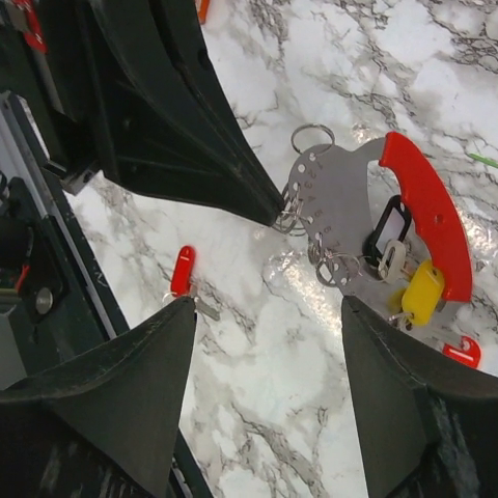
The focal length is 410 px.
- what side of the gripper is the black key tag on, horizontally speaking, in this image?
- Right.
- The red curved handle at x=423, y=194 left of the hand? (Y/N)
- N.
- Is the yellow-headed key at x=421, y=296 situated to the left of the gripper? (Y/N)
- N.
